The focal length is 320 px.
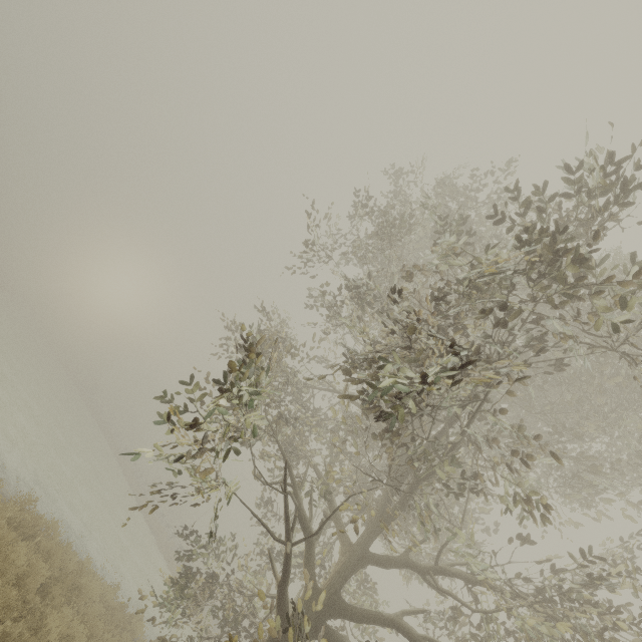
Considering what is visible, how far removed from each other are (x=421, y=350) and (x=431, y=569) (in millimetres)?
5444

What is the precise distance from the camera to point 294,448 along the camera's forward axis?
11031 millimetres

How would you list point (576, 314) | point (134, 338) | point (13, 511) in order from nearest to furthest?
point (576, 314), point (13, 511), point (134, 338)

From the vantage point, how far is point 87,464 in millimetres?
25281

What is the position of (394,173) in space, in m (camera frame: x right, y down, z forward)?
(2.66, -5.34, 11.59)

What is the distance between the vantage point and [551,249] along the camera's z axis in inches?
146

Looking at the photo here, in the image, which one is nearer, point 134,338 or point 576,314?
point 576,314

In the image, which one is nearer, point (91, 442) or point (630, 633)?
point (630, 633)

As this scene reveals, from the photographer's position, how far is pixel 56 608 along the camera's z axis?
7.11m

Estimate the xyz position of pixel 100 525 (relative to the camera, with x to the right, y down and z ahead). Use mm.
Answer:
(-11929, 11059, 17391)

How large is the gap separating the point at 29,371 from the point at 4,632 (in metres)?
31.8

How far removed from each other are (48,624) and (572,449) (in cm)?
1338

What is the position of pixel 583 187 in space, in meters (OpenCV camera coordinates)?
(3.35, -1.71, 4.10)

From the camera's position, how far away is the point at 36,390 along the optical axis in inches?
1047

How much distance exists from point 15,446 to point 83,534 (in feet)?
15.1

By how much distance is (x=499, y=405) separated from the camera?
10.5m

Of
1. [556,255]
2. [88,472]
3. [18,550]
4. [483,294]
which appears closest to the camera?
[556,255]

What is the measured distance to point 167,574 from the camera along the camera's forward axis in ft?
81.7

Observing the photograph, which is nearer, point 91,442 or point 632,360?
point 632,360

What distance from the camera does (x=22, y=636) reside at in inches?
221

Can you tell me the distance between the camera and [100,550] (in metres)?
14.3
